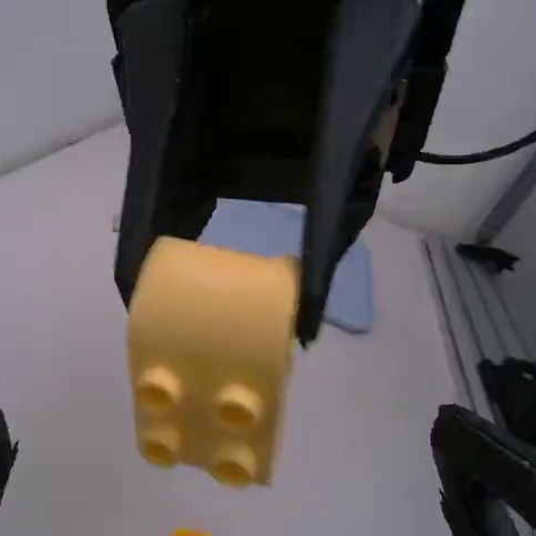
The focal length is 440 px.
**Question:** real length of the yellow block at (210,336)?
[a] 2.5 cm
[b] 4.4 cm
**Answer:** b

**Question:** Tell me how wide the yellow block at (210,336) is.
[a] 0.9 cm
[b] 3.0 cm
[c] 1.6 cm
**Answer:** b

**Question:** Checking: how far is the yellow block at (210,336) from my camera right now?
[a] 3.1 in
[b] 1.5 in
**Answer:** a

